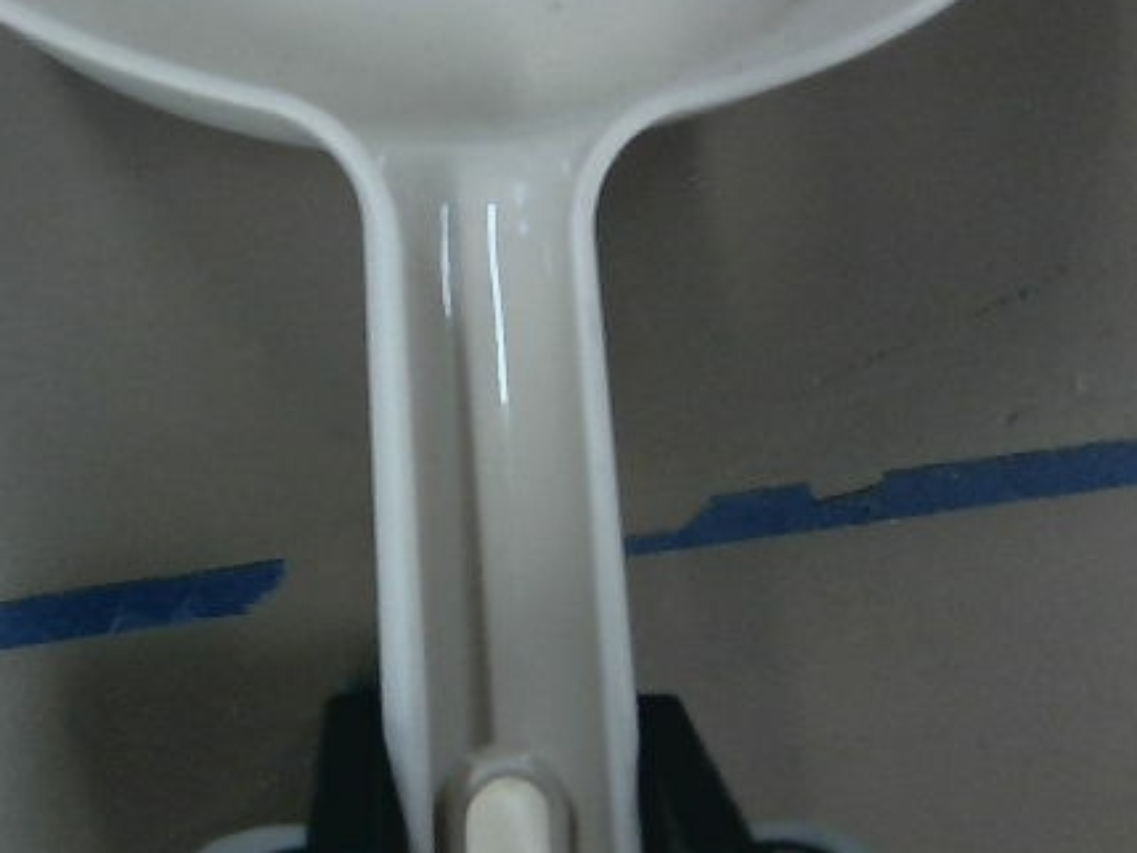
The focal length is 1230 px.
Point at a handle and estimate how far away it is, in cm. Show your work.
Pixel: (504, 645)
Endpoints: (379, 563), (620, 547)
Span in pixels = √((620 - 379)² + (563 - 547)²) = 242 px
True span ≈ 2.9 cm
Depth = focal length · true span / span in pixels = 1230 · 2.9 / 242 = 14.7 cm
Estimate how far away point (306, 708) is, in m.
0.251
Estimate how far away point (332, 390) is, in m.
0.250
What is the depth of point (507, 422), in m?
0.156
